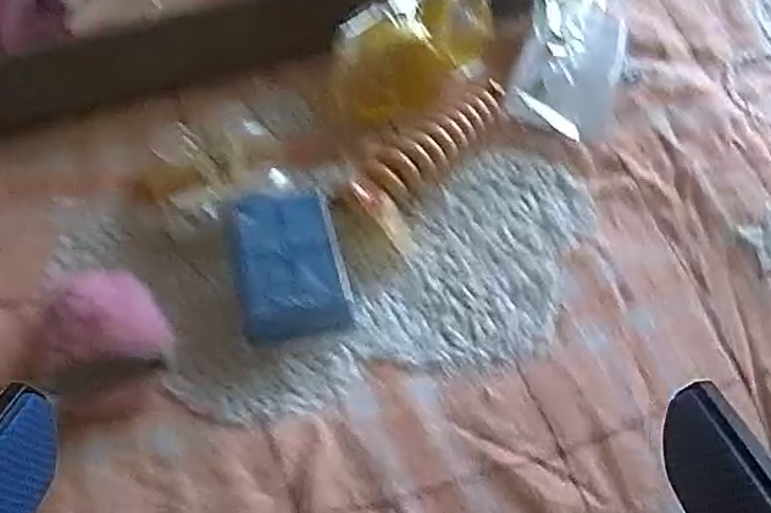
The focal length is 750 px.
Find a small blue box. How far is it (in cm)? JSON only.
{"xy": [292, 284], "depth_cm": 20.8}
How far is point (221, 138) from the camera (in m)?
0.235
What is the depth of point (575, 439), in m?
0.207
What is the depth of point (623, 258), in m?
0.248
